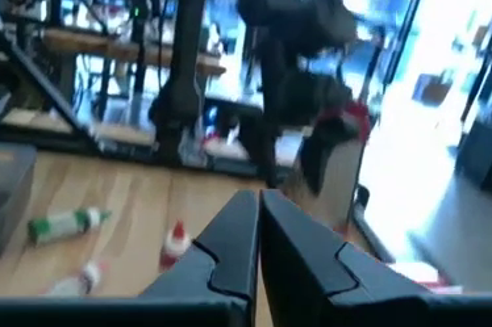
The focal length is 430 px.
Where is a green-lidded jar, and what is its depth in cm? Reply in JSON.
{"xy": [67, 225], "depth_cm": 59.9}
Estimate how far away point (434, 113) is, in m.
4.69
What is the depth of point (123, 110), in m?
2.98
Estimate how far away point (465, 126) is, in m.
4.14
